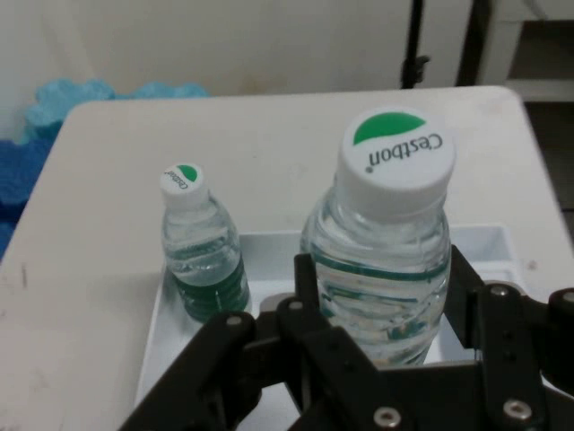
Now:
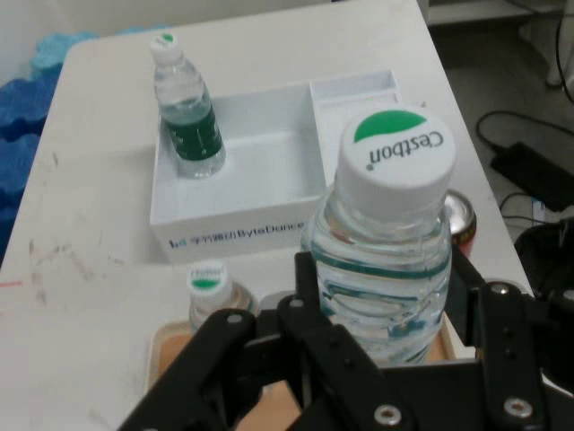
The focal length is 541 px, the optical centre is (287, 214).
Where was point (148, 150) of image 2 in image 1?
[148, 279]
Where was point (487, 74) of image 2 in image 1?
[561, 161]
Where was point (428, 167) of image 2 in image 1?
moved
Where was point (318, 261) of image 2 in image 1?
moved
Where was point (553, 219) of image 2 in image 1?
out of view
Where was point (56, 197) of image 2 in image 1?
[12, 340]
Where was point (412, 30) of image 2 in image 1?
[514, 142]
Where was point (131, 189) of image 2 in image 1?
[115, 342]
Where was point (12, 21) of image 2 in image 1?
[9, 63]
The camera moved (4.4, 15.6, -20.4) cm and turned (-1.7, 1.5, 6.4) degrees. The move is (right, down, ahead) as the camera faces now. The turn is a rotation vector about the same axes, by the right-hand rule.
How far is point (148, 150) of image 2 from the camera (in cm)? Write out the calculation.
Match in image 1: (148, 279)
Lens distortion: small
Without the rotation = (148, 279) rotated by (1.7, -1.5, -6.4) degrees = (141, 279)
Parallax in y = 279 − 150 = 129 px
Pixels from centre = 279 − 214 = 65 px
Depth = (focal length × move down − pixels from centre × move ahead) ÷ parallax = (541 × 15.6 − 65 × (-20.4)) ÷ 129 = (8439.6 − (-1326)) ÷ 129 = 9765.6 ÷ 129 = 75.7 cm
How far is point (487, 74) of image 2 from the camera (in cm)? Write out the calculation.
Match in image 1: (561, 161)
Lens distortion: small
Without the rotation = (561, 161) rotated by (1.7, -1.5, -6.4) degrees = (536, 116)
Parallax in x = 536 − 487 = 49 px
Pixels from centre = 536 − 287 = 249 px
Depth = (focal length × move right − pixels from centre × move ahead) ÷ parallax = (541 × 4.4 − 249 × (-20.4)) ÷ 49 = (2380.4 − (-5079.6)) ÷ 49 = 7460 ÷ 49 = 152.2 cm
